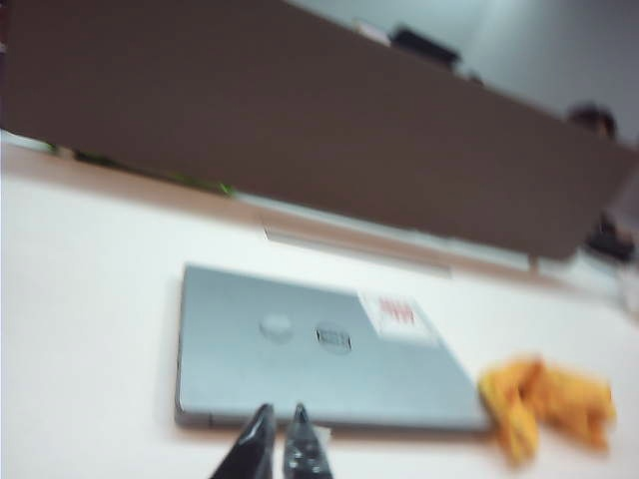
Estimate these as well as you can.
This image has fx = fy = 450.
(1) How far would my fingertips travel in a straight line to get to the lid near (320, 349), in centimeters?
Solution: 38.1 centimeters, roughly.
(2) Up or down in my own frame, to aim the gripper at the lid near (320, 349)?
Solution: Move the gripper down.
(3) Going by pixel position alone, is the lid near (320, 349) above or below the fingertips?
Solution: The lid near (320, 349) appears above the fingertips in the picture.
